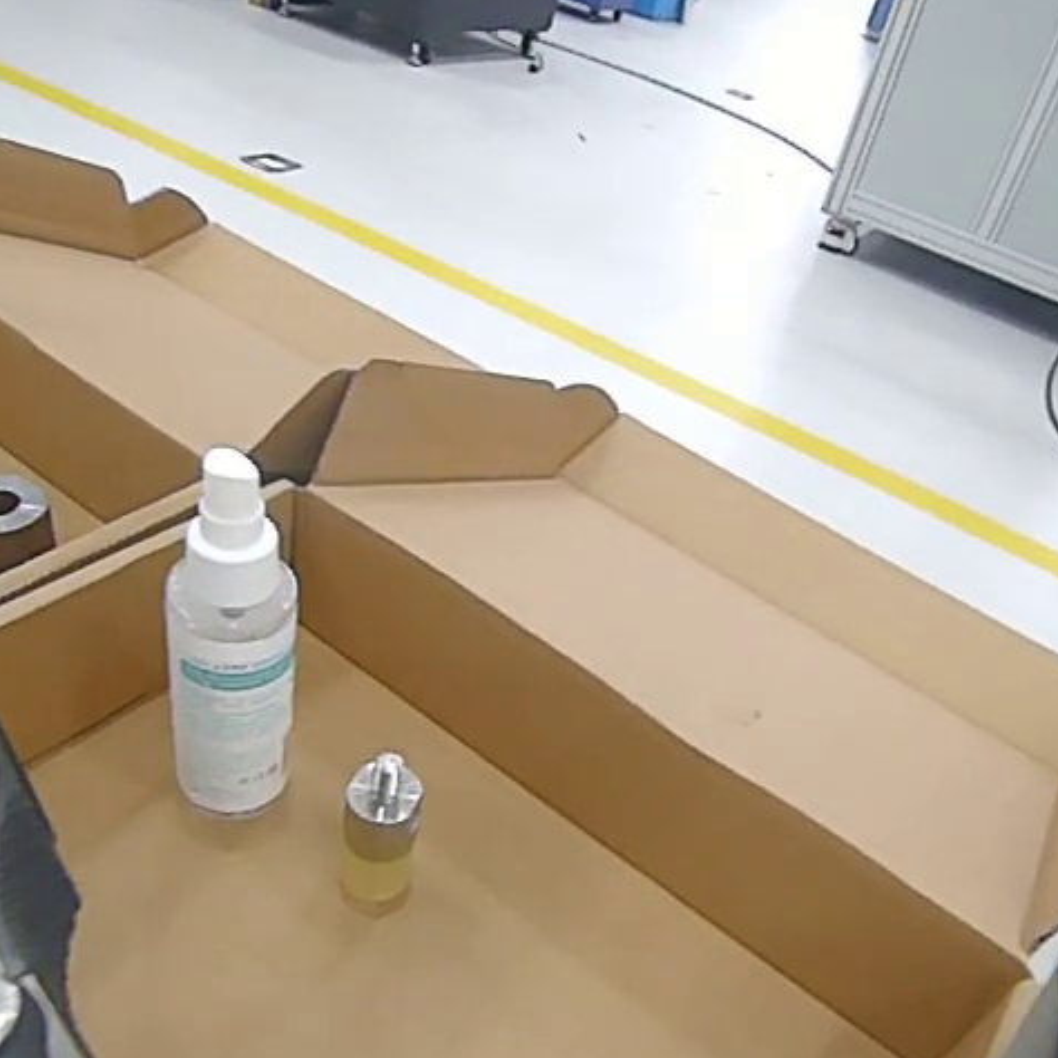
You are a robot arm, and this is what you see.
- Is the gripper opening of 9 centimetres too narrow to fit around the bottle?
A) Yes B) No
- B)
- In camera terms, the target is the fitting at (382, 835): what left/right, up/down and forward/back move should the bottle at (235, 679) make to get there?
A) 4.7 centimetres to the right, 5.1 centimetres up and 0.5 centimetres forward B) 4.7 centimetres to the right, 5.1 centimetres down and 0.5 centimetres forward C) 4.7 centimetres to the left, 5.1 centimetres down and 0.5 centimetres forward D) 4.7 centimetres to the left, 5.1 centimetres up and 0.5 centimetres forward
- B)
